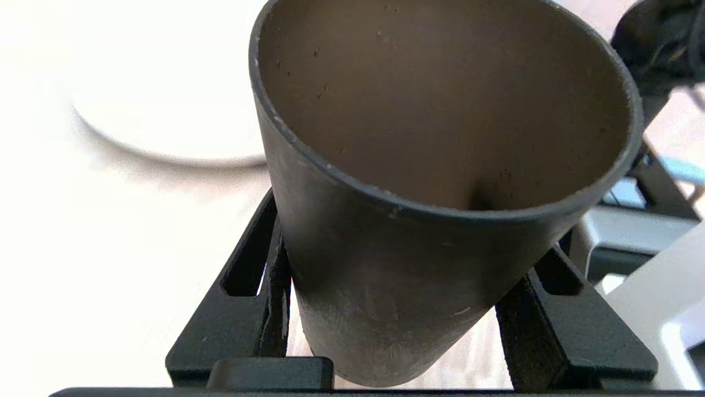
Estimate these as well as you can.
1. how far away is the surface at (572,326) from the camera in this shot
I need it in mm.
It's roughly 99 mm from the lens.
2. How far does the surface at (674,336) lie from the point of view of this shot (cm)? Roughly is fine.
The camera is 25 cm from the surface at (674,336).
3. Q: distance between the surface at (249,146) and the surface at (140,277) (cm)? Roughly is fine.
Around 11 cm.
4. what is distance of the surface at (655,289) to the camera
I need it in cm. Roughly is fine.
I'd estimate 26 cm.
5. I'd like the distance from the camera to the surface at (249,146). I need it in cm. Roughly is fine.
Estimated at 26 cm.
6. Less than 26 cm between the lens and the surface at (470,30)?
yes
